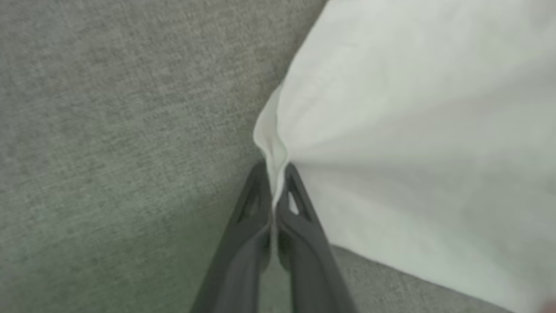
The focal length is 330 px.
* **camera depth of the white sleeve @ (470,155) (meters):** 0.103
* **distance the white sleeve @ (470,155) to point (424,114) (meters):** 0.020
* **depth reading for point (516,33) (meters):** 0.101
